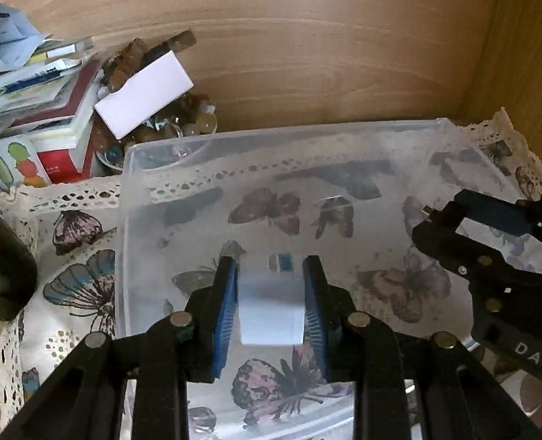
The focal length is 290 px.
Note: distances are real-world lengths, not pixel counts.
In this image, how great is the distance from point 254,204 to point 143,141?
3.95 inches

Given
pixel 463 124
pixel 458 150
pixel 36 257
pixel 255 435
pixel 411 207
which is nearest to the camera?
pixel 255 435

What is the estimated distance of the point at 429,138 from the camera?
22.2 cm

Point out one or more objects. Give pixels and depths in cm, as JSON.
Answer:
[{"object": "white plug adapter", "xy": [270, 314], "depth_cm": 10.9}]

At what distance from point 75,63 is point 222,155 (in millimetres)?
123

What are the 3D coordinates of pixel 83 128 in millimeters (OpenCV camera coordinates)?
(-131, -60, 162)

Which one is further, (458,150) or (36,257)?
(458,150)

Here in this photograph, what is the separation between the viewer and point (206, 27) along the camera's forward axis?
8.37 inches

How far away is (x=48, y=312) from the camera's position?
141 mm

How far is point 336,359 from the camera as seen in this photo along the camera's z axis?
72mm

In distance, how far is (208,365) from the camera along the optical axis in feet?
0.226

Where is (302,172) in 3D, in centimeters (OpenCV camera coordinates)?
(2.8, -4.2, 25.2)

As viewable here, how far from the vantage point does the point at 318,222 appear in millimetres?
220

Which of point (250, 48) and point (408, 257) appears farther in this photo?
point (250, 48)

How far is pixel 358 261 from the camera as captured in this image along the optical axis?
20.0 centimetres

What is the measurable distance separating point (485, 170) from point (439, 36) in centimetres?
22.9

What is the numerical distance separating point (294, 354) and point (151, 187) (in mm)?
147

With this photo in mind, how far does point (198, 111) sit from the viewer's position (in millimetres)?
223
